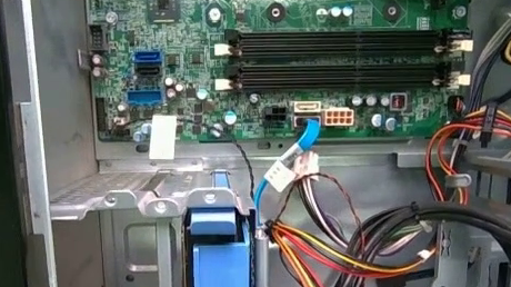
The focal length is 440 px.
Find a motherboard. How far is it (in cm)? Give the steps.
Pixel: (249, 35)
Opposite edges: (89, 36), (468, 36)
Size in pixels = 468 - 89 = 379 px
Actual size: about 24.3 cm
Distance = focal length * actual size / size in pixels = 440 * 24.3 / 379 = 28.2 cm
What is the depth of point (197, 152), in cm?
31.2
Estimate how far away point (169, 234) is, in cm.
16.9
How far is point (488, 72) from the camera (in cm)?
28.8
